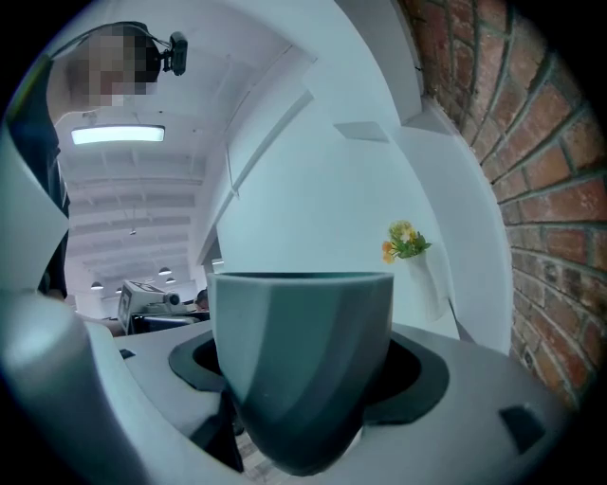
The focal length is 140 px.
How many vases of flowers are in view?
Just one.
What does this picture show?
A fisheye view of a grey-teal cup held between dark gripper jaws, with a person at the upper left, flowers in a white vase behind, and a brick wall on the right.
depth check: the cup located at (301, 355) beyond the surface at (196, 194)? Return a boolean.
false
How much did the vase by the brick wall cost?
The photo can't show its price.
